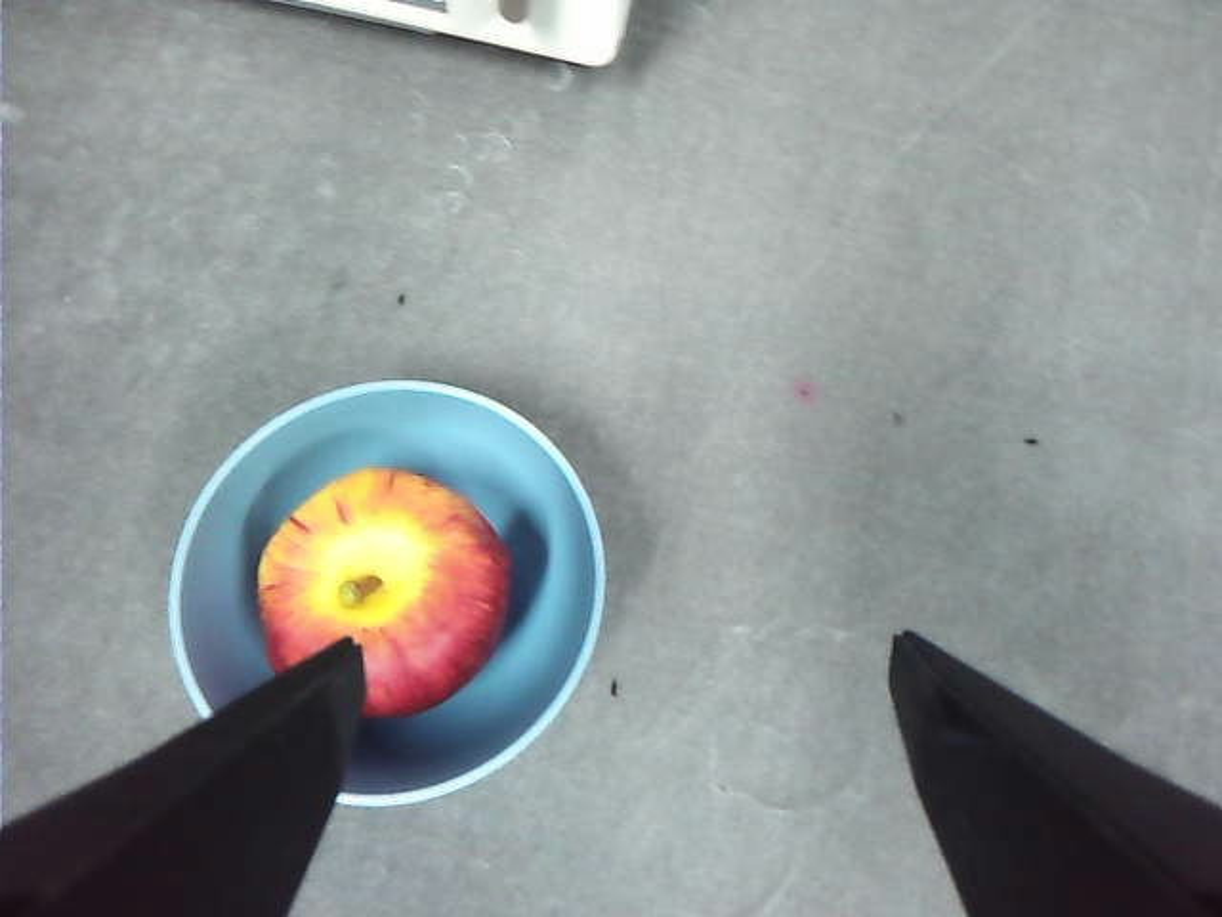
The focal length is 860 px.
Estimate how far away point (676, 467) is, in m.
0.323
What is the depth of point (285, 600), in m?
0.234
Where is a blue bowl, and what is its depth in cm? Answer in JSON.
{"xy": [447, 434], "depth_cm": 28.6}
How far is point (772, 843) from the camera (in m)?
0.289
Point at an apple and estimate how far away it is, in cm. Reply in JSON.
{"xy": [388, 562], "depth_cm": 23.9}
